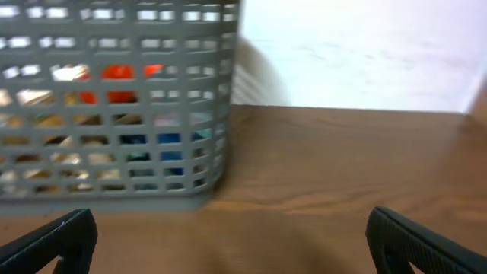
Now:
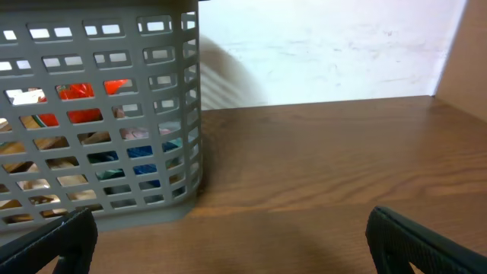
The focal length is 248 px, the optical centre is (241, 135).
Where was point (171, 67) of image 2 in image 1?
[209, 57]
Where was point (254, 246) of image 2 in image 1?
[268, 245]
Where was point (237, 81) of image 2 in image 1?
[262, 79]
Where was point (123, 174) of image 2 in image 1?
[149, 159]
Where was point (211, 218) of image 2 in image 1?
[227, 212]
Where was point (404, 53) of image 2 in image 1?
[439, 67]
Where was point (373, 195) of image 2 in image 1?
[393, 209]
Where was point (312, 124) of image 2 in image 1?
[334, 130]
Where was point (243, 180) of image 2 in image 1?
[261, 178]
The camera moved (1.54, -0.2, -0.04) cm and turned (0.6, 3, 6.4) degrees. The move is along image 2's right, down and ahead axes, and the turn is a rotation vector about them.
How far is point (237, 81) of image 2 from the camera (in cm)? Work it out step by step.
Match in image 1: (262, 79)
Lens distortion: small
Corrected for the turn = (262, 79) rotated by (-0.6, -3, -6.4) degrees = (243, 81)
Disparity in x = 243 − 237 = 6 px, too small to triangulate
Depth ≈ 59.4 cm
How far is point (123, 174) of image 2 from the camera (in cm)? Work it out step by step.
Match in image 1: (149, 159)
Lens distortion: small
Corrected for the turn = (149, 159) rotated by (-0.6, -3, -6.4) degrees = (137, 173)
Disparity in x = 137 − 123 = 14 px
Pixels from centre = 137 − 241 = -104 px
Depth = (focal length × move right − pixels from centre × move ahead) ÷ disparity = (248 × 1.54 − (-104) × (-0.04)) ÷ 14 = (381.92 − 4.16) ÷ 14 = 377.76 ÷ 14 = 27.0 cm
